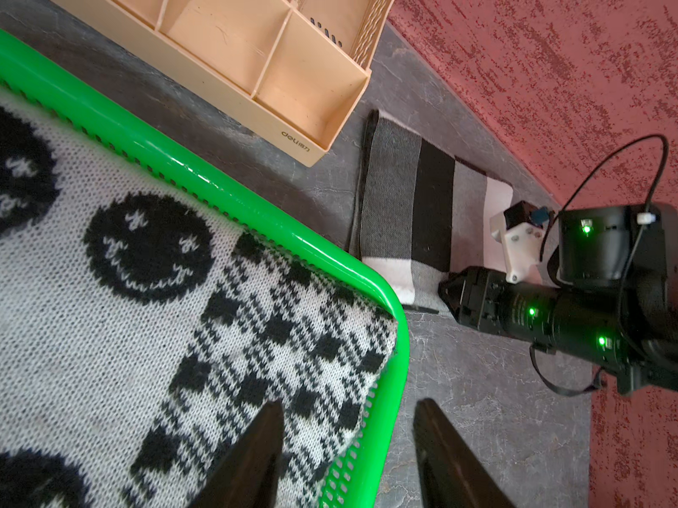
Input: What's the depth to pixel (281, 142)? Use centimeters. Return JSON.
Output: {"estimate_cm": 30.2}
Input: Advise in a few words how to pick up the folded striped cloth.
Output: Pinch a folded edge and lift gently.
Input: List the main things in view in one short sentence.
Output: There is a green basket with a black-and-white knitted fabric, a beige divided tray, a folded striped cloth, a black robot arm and dark gripper fingers.
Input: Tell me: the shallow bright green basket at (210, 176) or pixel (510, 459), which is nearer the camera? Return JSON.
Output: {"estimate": "shallow bright green basket at (210, 176)"}
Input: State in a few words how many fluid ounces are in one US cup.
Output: Eight US fluid ounces
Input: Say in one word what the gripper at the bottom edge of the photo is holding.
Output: Nothing
